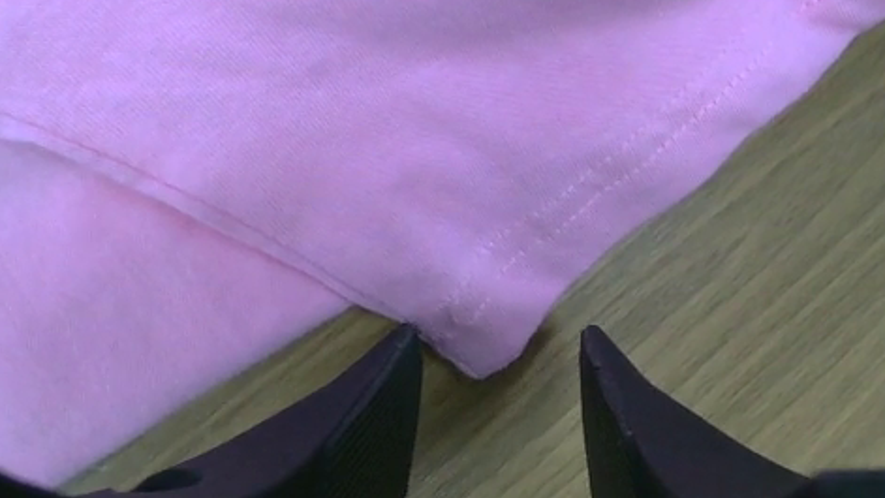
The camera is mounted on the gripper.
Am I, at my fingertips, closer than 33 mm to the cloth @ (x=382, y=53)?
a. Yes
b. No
b
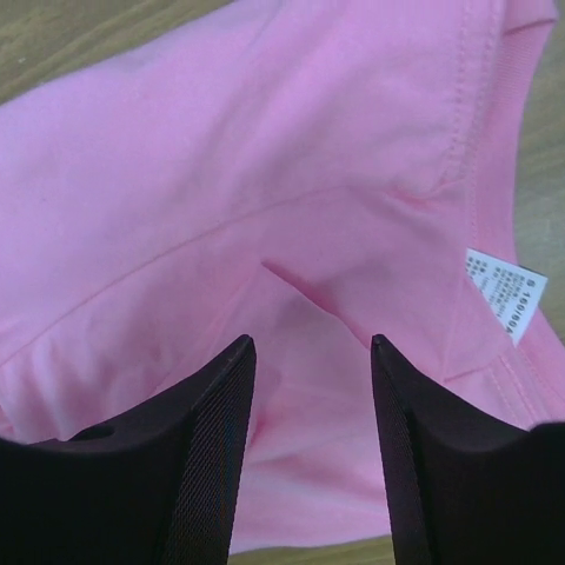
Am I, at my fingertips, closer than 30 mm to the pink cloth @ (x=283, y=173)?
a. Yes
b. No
b
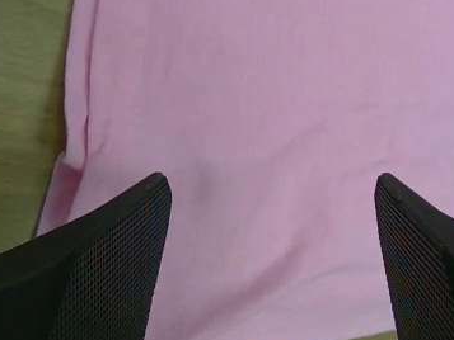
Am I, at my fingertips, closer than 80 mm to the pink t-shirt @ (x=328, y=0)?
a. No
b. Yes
a
